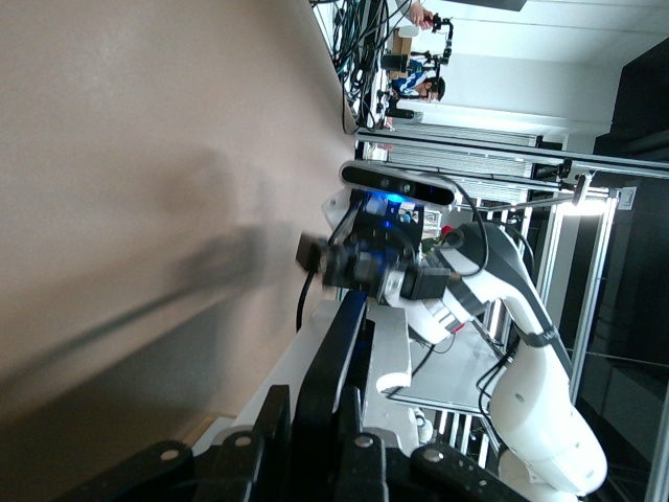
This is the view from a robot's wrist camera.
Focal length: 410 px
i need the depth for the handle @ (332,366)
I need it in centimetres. 15.4 cm.
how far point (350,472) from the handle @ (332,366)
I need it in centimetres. 5.8 cm.
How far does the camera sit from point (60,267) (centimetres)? 20.5 cm.
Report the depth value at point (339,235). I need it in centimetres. 34.6 cm.
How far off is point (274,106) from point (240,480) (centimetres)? 47.4 cm.
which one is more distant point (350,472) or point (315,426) Point (315,426).
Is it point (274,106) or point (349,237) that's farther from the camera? Point (274,106).
